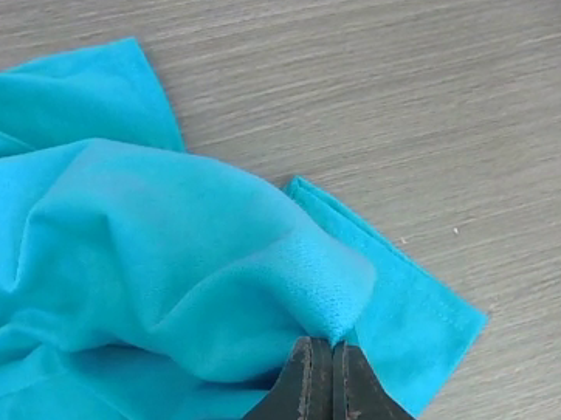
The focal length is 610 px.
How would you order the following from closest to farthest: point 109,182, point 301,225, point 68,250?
point 301,225, point 109,182, point 68,250

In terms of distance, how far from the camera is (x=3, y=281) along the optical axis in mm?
321

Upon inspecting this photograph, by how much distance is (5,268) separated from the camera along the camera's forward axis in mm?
322

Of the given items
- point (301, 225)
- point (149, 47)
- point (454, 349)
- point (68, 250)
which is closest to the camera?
point (301, 225)

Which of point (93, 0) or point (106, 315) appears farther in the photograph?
point (93, 0)

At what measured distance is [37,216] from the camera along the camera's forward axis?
303 millimetres

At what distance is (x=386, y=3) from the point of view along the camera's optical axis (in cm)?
39.3

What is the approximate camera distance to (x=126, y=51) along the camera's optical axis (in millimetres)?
372

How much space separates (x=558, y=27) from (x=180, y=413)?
33.7 cm

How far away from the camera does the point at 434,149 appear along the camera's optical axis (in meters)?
0.379

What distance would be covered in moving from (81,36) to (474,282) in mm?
276

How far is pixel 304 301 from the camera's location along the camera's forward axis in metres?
0.162

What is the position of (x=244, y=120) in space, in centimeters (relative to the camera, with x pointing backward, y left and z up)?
(-37.5, 2.1, 5.3)

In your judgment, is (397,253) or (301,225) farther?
(397,253)

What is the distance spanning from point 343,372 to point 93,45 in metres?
0.317

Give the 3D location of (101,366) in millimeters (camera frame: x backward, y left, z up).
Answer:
(-327, 95, -84)

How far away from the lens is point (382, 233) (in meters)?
0.368

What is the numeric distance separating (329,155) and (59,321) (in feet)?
0.583

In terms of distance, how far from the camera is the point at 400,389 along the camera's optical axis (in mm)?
350

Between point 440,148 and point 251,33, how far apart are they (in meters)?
0.135

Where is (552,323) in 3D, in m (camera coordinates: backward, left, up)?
(-0.364, -0.172, -0.071)

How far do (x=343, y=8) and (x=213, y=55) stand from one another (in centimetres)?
8.6

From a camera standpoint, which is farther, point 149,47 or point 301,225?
point 149,47
